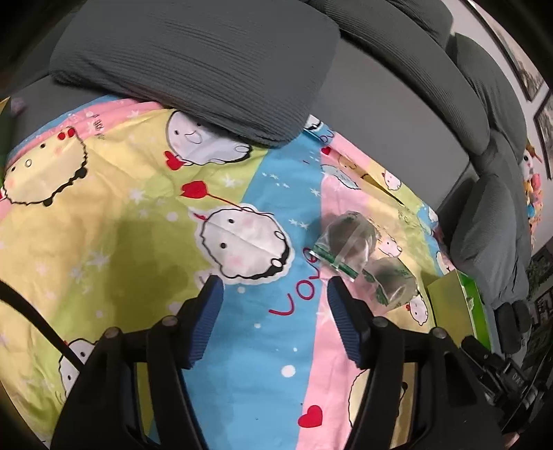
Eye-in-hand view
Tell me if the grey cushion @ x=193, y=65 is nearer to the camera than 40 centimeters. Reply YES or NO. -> YES
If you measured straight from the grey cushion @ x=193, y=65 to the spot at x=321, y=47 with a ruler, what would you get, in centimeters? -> 23.2 centimeters
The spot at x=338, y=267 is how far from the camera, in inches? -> 9.4 inches
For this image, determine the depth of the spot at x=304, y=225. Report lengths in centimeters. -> 28.7 centimeters
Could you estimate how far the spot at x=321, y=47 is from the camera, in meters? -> 0.285 meters
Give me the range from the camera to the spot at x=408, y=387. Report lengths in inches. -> 7.1 inches
